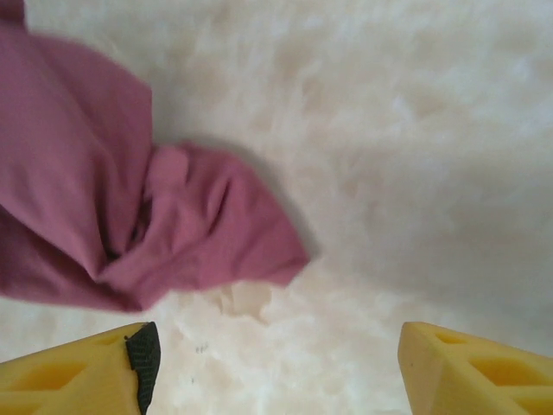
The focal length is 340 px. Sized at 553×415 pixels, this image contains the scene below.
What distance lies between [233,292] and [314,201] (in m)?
0.088

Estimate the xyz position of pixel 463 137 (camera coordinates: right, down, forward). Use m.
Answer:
(0.131, -0.051, 0.236)

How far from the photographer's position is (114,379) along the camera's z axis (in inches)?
2.78

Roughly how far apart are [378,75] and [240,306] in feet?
0.693

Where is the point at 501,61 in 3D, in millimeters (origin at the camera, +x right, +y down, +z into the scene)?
(166, -110, 249)

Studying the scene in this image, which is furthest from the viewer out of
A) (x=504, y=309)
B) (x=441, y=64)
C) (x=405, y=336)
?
(x=441, y=64)

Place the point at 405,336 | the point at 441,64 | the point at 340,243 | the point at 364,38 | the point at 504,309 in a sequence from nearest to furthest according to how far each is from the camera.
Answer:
the point at 405,336, the point at 504,309, the point at 340,243, the point at 441,64, the point at 364,38

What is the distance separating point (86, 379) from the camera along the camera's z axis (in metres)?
0.063

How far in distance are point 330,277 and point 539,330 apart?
0.118 metres

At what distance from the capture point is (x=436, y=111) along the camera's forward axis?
24.9 centimetres

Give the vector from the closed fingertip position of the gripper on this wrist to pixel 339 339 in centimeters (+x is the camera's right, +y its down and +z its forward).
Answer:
(3.8, 4.5, 11.9)

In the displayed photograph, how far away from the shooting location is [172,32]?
14.87 inches

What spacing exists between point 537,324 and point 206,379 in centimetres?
20.2

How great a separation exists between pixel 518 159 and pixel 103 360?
25.4 centimetres

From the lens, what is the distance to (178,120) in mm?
323

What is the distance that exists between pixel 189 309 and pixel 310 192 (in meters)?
0.124

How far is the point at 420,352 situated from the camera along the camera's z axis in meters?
0.081

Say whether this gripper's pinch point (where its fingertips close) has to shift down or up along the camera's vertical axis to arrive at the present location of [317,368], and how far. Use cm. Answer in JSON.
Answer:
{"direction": "down", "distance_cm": 6.2}

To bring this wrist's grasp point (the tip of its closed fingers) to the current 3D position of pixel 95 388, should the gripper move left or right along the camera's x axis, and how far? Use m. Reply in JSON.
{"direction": "left", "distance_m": 0.035}

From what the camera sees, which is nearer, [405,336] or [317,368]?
[405,336]

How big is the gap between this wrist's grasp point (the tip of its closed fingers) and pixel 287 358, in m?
0.137

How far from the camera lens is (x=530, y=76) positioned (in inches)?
9.38

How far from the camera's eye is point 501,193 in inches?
8.48

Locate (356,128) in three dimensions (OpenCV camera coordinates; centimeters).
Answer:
(6.2, -6.4, 26.4)

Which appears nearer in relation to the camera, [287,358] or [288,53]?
[287,358]

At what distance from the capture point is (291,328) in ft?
0.730

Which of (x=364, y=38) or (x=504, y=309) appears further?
(x=364, y=38)
